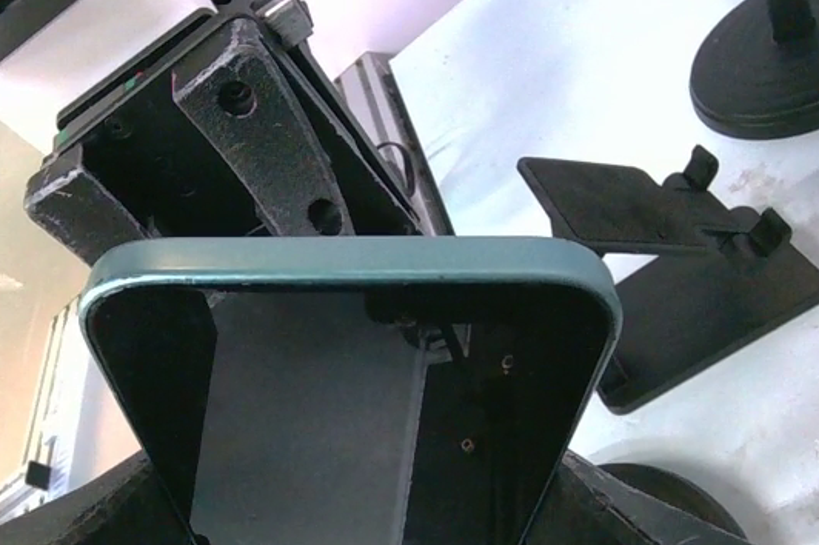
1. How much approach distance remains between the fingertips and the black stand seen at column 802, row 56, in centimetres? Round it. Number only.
27
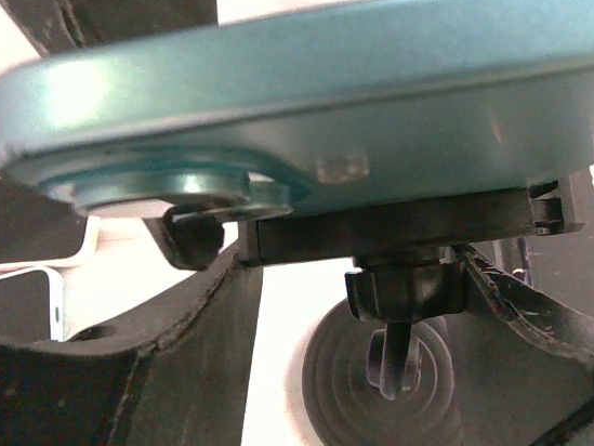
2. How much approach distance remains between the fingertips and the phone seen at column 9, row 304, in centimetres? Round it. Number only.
6
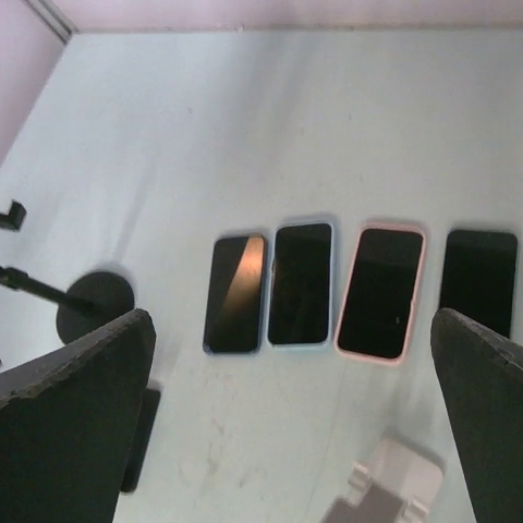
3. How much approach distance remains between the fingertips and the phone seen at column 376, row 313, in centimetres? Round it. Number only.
19
